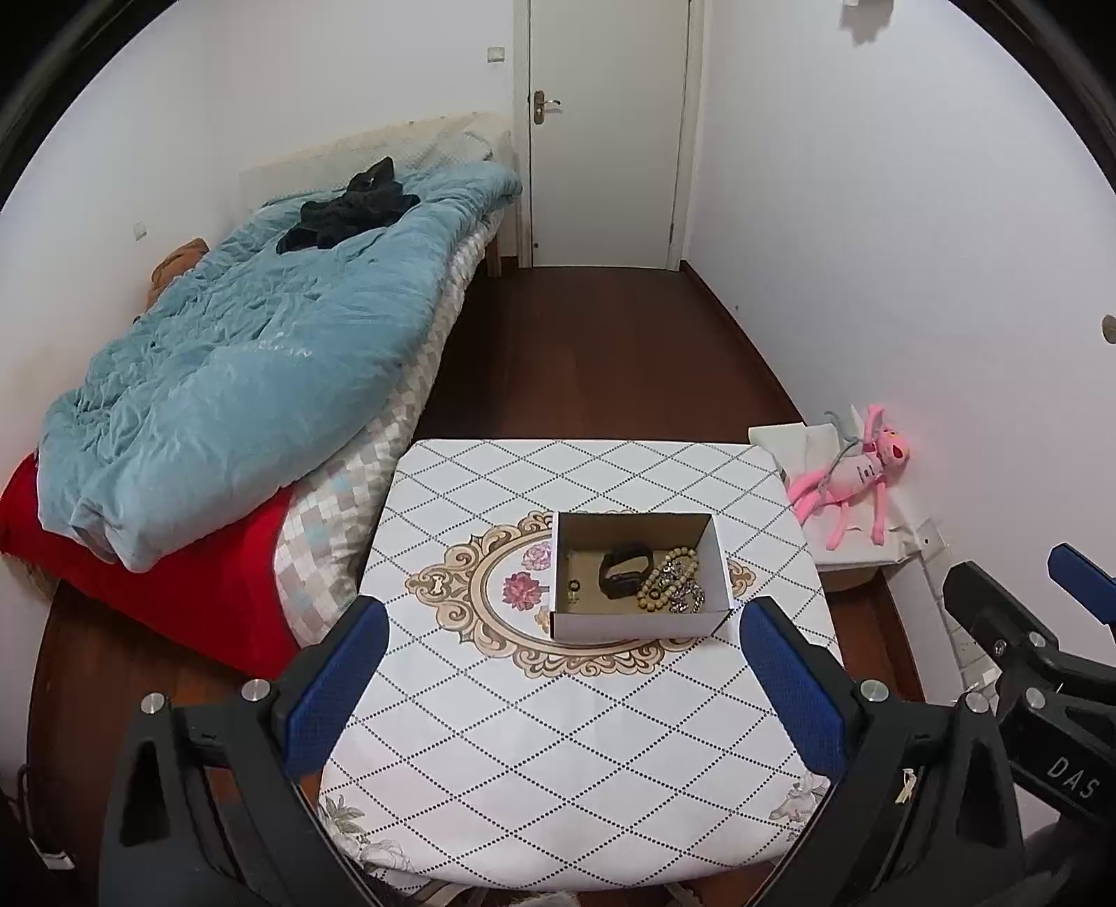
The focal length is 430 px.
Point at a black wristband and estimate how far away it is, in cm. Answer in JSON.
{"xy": [621, 584], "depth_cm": 44.7}
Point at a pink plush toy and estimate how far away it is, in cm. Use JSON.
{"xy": [885, 455], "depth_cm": 76.6}
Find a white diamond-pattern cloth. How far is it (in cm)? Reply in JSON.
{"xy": [489, 760], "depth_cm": 34.0}
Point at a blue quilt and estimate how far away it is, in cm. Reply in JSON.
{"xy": [265, 357], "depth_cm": 49.6}
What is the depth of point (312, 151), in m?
1.479
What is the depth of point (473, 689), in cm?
39.0
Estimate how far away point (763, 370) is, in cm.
149.3
